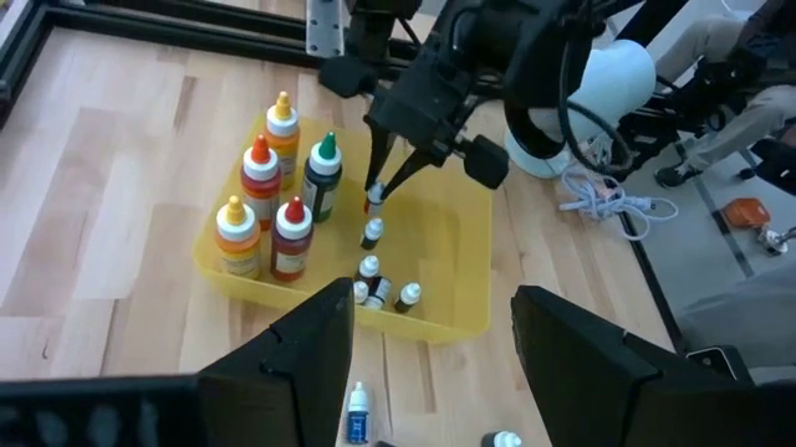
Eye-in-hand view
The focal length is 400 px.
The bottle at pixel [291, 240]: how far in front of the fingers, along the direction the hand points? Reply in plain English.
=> The approach-axis offset between the TCP and the bottle at pixel [291, 240] is 7.9 inches.
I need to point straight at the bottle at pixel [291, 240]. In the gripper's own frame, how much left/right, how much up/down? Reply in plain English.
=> The in-plane displacement from the gripper axis to the bottle at pixel [291, 240] amounts to 3.9 inches left and 2.5 inches down.
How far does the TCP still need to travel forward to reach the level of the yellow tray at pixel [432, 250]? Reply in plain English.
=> Counting only the direction the gripper points, the yellow tray is ahead of the jaw tips by 12.7 inches.
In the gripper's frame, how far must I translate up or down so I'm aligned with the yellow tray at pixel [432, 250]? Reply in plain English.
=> The up/down offset of the yellow tray at pixel [432, 250] from the tool axis, in gripper coordinates, is 4.9 inches down.
